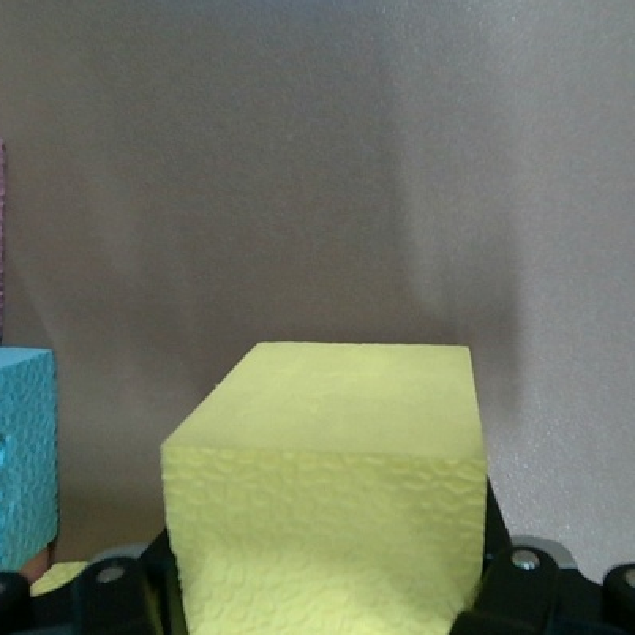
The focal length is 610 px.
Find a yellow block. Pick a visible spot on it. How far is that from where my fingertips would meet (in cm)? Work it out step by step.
Where the fingertips would meet: at (345, 501), depth: about 16.4 cm
Yellow block: at (324, 477), depth: about 10.6 cm
Ahead = object depth - fingertip depth = 10.6 - 16.4 = -5.8 cm
Right of the fingertips: about 0.0 cm
Down from the fingertips: about -2.5 cm
Distance = sqrt(ahead^2 + right^2 + down^2) = sqrt((-5.8)^2 + 0.0^2 + (-2.5)^2) = 6.3 cm
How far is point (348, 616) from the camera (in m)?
0.11
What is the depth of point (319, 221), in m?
0.18
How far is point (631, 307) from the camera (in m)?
0.18
